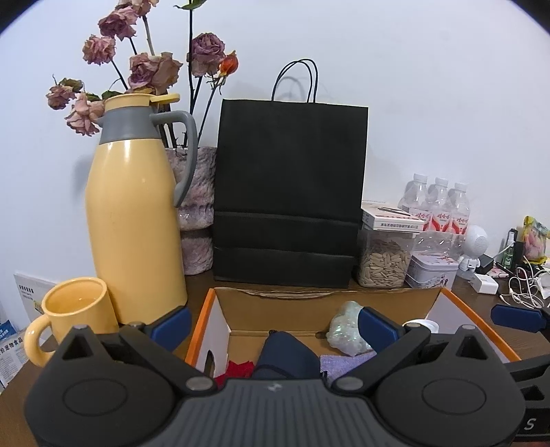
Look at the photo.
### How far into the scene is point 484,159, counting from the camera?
Depth: 47.4 cm.

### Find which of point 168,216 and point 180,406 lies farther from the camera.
Point 168,216, it's more distant.

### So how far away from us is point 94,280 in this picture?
About 27.4 cm.

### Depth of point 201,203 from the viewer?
About 43.1 cm.

